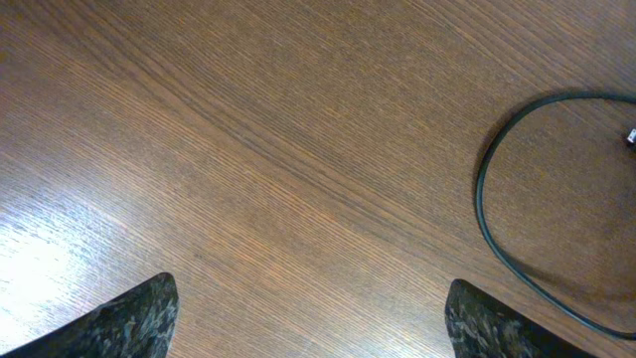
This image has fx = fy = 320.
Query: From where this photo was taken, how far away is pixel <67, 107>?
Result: 10 inches.
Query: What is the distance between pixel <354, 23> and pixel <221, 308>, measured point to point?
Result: 10 inches.
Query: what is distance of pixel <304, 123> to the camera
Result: 10 inches.
